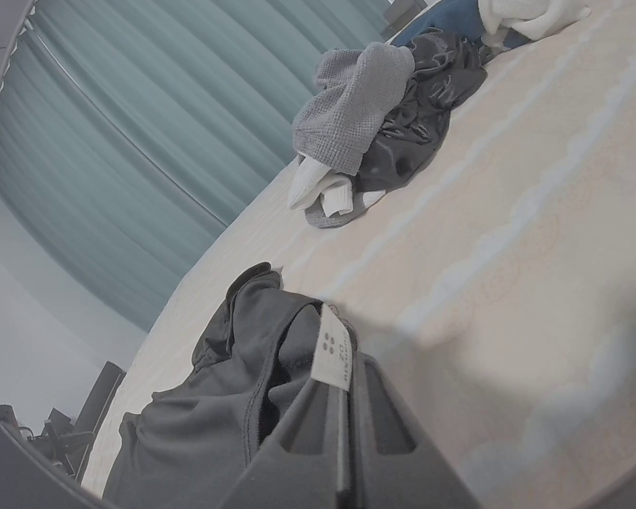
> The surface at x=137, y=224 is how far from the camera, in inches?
64.6 inches.
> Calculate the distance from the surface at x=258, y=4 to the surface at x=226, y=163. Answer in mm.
958 millimeters.
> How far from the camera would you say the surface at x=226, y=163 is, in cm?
144.5 centimeters.
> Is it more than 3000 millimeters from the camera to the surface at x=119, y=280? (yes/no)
No.
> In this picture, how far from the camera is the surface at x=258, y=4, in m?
0.957 meters.
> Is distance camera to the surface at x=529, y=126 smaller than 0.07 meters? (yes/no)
No.
